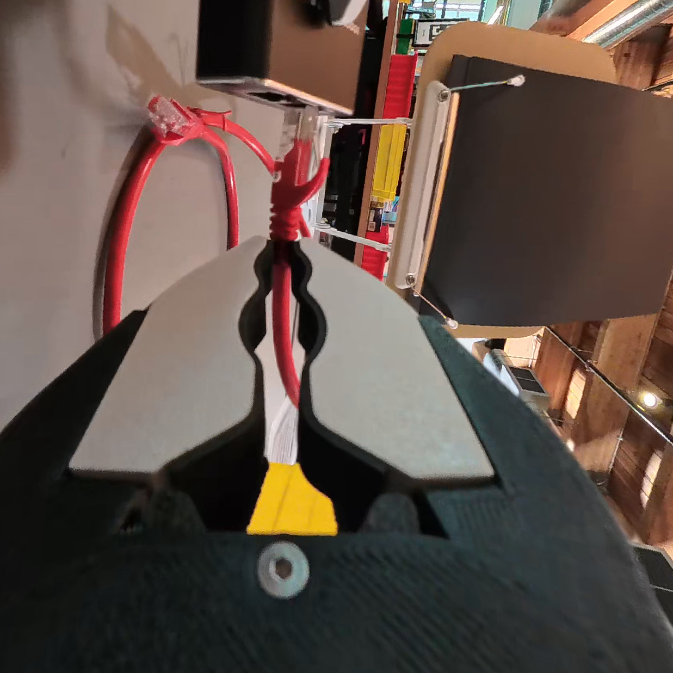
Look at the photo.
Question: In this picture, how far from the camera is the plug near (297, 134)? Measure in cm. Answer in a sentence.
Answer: The plug near (297, 134) lies at roughly 11.7 cm from the camera.

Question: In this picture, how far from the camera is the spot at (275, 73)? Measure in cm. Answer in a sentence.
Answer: The spot at (275, 73) lies at roughly 8.8 cm from the camera.

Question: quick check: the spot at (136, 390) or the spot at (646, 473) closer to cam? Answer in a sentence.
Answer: Between the spot at (136, 390) and the spot at (646, 473), the one that comes first in depth is the spot at (136, 390).

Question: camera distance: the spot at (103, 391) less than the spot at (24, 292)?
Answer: yes

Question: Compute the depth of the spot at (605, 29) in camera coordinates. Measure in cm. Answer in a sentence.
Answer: The image puts the spot at (605, 29) at a depth of 408.6 cm.

